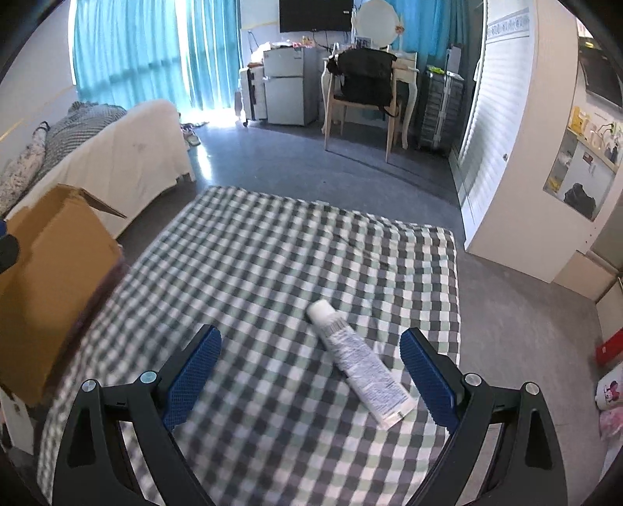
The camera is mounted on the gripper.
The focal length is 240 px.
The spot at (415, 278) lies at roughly 23 cm from the camera.
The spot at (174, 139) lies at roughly 110 cm from the camera.
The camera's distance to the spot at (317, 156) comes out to 157 cm.
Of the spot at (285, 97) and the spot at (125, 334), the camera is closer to the spot at (125, 334).
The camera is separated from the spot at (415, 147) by 174 cm.
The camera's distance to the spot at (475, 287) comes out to 83 cm.
